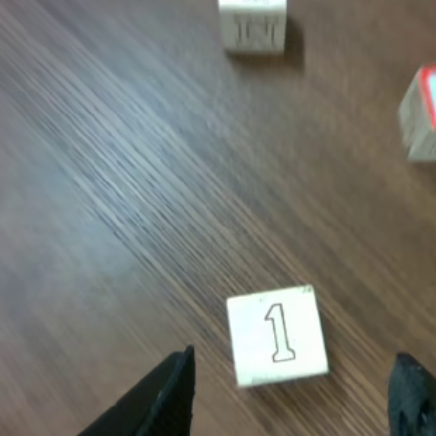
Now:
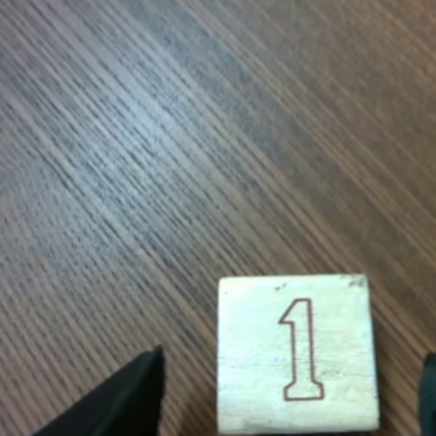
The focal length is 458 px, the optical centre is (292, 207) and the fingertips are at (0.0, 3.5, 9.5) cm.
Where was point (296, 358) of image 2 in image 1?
[277, 338]
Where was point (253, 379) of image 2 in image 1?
[254, 352]
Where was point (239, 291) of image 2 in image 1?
[239, 303]
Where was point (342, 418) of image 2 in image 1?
[308, 369]
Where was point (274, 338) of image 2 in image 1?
[263, 328]
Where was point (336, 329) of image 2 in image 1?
[298, 319]
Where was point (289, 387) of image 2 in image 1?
[275, 354]
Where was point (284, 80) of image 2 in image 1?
[262, 157]
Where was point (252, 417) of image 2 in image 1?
[256, 374]
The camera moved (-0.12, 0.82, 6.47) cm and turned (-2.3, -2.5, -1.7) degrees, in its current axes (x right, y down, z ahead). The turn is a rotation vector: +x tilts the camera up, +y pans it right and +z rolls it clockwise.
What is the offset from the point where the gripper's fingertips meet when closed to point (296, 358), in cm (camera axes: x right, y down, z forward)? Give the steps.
In image 1: (277, 338)
Lens distortion: small
With the camera's turn undone = (277, 338) rotated by (2.3, 2.5, 1.7) degrees = (293, 318)
Shift in y = 318 - 358 = -40 px
Pixels from centre = 318 - 207 = 111 px
Depth = (focal length * move down - pixels from centre * move ahead) / shift = (458 * 0.82 - 111 * 6.47) / (-40) = (375.56 - 718.17) / (-40) = -342.61 / (-40) = 8.6 cm
Right of the camera = (x - centre x) * depth / focal length = (296 - 292) * 8.6 / 458 = 0.1 cm
Down from the camera = (y - centre y) * depth / focal length = (358 - 207) * 8.6 / 458 = 2.8 cm
From the fingertips = (right, down, depth) - fingertips = (0.1, 2.8, 8.6) - (0.0, 3.5, 9.5) = (0.1, -0.7, -0.9) cm
Is that point where the fingertips would close? yes
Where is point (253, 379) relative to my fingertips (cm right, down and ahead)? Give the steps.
In image 1: (254, 352)
Lens distortion: small
With the camera's turn undone = (254, 352) rotated by (2.3, 2.5, 1.7) degrees = (270, 331)
Shift in y = 331 - 379 = -48 px
Pixels from centre = 331 - 207 = 124 px
Depth = (focal length * move down - pixels from centre * move ahead) / shift = (458 * 0.82 - 124 * 6.47) / (-48) = (375.56 - 802.28) / (-48) = -426.72 / (-48) = 8.9 cm
Right of the camera = (x - centre x) * depth / focal length = (253 - 292) * 8.9 / 458 = -0.8 cm
Down from the camera = (y - centre y) * depth / focal length = (379 - 207) * 8.9 / 458 = 3.3 cm
From the fingertips = (right, down, depth) - fingertips = (-0.8, 3.3, 8.9) - (0.0, 3.5, 9.5) = (-0.8, -0.2, -0.6) cm
Is that point where the fingertips would close? yes
